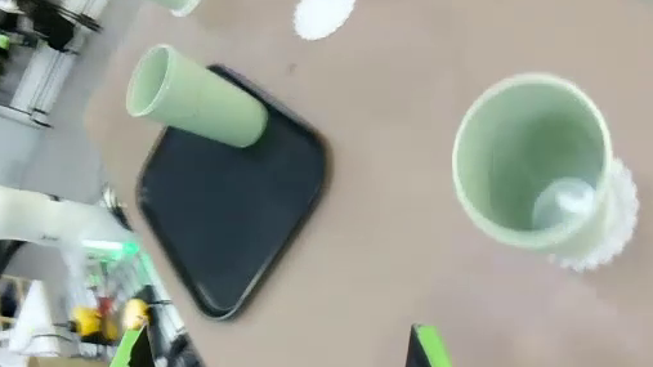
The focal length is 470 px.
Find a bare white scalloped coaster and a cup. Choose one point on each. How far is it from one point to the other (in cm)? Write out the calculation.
Bare white scalloped coaster: at (325, 8), depth ≈ 56.8 cm
Cup: at (173, 92), depth ≈ 48.0 cm
Gap in the image plane ≈ 22.2 cm
Depth gap = 56.8 - 48.0 = 8.8 cm
Distance = √(gap in the image plane² + depth gap²) = √(22.2² + 8.8²) = 23.9 cm
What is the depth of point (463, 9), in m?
0.426
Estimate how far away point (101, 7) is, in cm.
380.2
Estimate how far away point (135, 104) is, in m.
0.522
